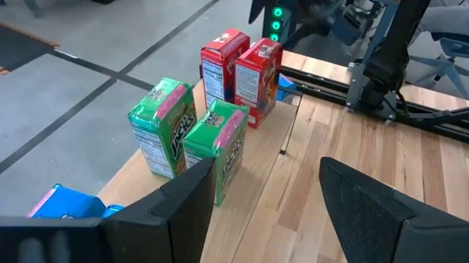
> Moving the blue box @ (64, 203) away from the photo's centre by pulling: which side is the puller on, right or left? Answer in JSON.
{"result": "left"}
> From the middle of the image, which direction, right or left, should a sideways sweep go so that it meets the green cereal box @ (163, 115) on its way to the border? Answer in JSON.
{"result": "left"}
